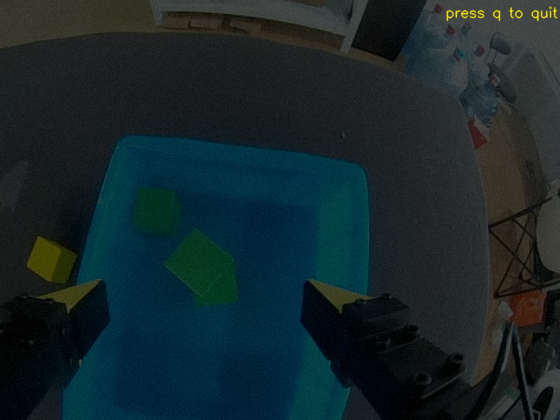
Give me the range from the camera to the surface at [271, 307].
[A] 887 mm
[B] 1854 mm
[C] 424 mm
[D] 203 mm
D

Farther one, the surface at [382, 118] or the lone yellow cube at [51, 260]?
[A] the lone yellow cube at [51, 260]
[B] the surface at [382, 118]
B

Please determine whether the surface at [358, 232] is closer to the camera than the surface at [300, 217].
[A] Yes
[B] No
A

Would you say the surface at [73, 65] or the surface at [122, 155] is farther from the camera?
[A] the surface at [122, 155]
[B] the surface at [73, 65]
B

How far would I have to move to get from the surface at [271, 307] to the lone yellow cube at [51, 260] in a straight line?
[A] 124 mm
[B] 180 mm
B

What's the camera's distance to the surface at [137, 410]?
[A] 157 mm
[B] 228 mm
A

